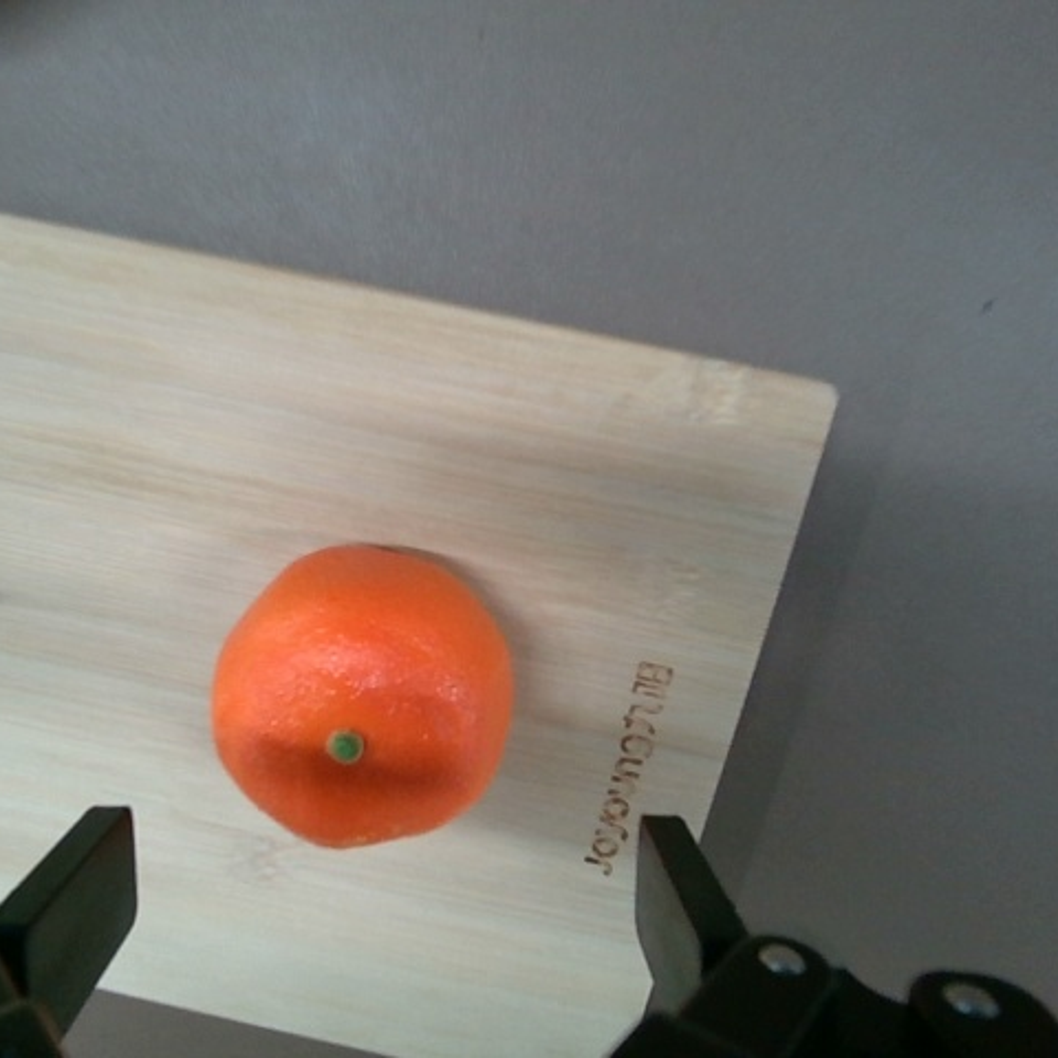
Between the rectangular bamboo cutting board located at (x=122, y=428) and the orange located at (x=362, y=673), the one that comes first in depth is the orange.
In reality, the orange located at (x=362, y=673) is 7.3 cm wide.
